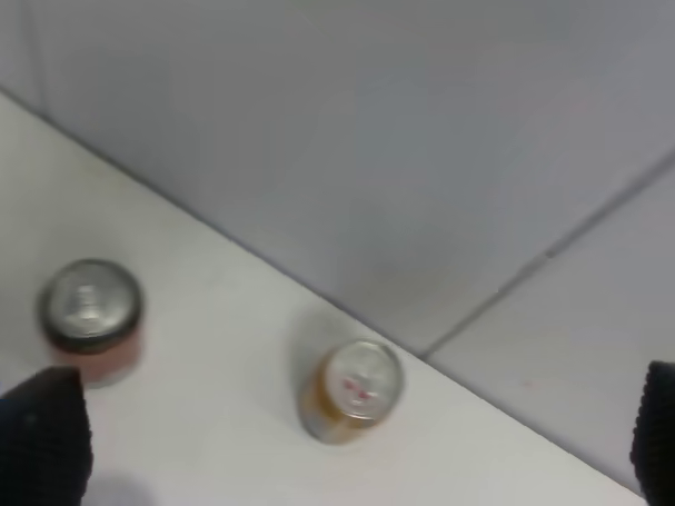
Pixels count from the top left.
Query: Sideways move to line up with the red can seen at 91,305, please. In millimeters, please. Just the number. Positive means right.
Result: -165
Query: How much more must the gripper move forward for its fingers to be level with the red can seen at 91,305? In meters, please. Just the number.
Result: 0.295
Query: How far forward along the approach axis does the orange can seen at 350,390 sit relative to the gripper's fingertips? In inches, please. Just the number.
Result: 11.3
